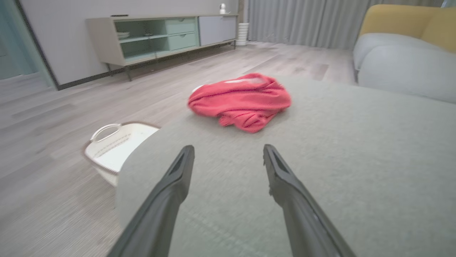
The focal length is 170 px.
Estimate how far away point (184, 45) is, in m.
1.933
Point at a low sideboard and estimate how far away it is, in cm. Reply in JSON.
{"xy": [160, 37], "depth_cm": 166.8}
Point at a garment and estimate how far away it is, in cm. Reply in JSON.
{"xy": [242, 100], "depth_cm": 26.4}
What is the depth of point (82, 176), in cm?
67.4
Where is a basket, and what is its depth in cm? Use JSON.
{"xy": [114, 148], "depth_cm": 67.9}
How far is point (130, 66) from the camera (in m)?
1.921
